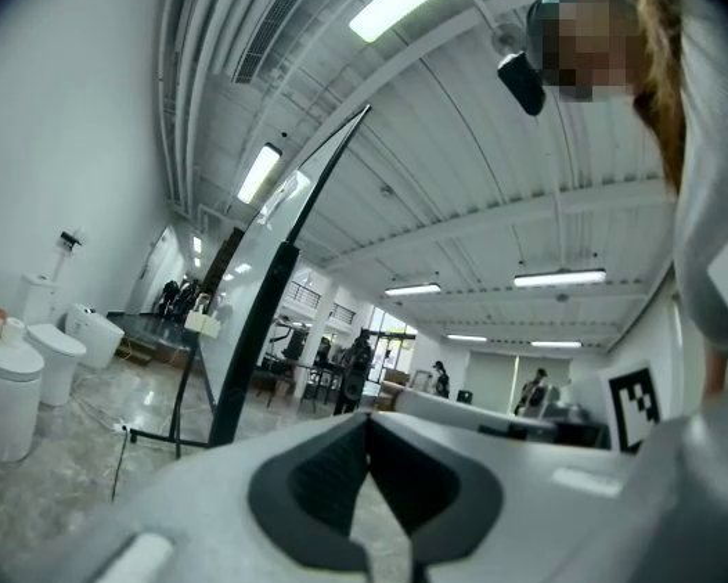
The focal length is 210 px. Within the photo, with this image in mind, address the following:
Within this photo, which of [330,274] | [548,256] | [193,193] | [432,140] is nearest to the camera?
[432,140]

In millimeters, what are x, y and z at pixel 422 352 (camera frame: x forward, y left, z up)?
(4414, -1316, -1341)

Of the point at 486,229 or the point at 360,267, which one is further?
the point at 360,267

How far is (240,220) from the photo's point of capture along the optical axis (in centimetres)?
320.3

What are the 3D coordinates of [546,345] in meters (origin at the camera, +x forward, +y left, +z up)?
(3.641, -3.996, -1.096)

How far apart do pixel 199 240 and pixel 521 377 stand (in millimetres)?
7951

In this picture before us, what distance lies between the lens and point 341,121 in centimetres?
141.7

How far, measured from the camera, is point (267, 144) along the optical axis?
1544 mm

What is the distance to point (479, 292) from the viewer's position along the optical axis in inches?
138.56

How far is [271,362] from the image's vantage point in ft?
10.862

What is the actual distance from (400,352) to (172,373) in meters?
4.029

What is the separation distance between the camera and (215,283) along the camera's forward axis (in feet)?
12.197

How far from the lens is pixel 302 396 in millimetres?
3477

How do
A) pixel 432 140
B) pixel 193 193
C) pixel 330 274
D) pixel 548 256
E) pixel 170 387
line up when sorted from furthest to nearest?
pixel 330 274, pixel 193 193, pixel 548 256, pixel 170 387, pixel 432 140

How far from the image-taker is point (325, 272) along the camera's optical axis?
4183 millimetres

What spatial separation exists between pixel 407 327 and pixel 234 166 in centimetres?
419.5

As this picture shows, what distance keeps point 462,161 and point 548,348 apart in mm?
4474

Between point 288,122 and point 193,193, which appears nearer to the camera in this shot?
point 288,122

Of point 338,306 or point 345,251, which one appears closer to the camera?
point 345,251

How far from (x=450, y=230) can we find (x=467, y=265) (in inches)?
36.93

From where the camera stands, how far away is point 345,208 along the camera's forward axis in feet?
8.632

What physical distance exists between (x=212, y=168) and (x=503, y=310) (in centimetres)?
548.8

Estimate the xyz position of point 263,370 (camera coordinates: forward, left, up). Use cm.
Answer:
(320.5, 173.0, -134.1)
